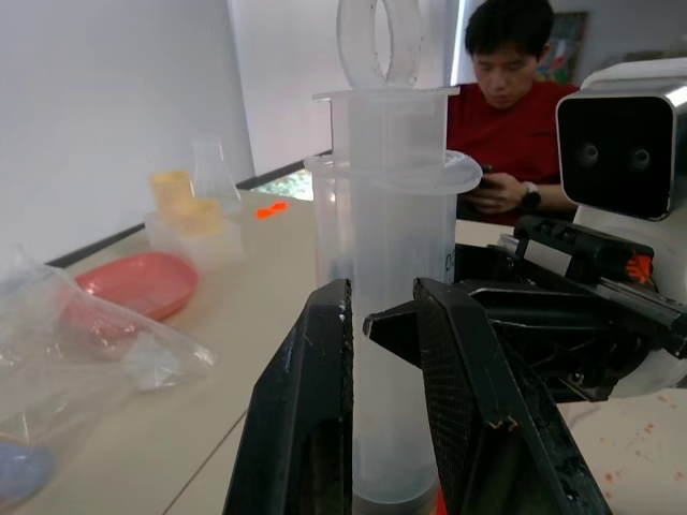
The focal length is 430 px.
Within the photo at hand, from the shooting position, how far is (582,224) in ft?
0.52

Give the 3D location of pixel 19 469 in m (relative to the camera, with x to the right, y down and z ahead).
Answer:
(-0.216, 0.140, 0.278)

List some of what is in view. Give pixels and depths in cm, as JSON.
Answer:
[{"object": "red shirt", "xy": [506, 119], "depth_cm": 106.1}]

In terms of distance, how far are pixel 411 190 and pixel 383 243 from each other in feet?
0.05

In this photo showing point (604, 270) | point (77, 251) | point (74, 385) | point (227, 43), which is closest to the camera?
point (604, 270)

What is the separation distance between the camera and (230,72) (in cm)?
93.8

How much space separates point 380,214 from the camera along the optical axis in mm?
110

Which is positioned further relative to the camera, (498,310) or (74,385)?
(74,385)

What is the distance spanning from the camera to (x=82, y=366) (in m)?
0.36

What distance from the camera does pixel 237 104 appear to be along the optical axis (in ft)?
3.19

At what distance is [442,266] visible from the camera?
5.10 inches

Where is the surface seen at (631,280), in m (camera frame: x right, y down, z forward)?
(0.090, 0.006, 0.130)

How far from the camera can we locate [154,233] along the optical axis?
22.56 inches

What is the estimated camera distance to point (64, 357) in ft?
1.20

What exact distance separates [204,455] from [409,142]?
30.4cm

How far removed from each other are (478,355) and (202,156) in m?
0.68

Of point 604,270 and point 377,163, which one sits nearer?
point 377,163

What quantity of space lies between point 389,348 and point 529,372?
0.04 meters
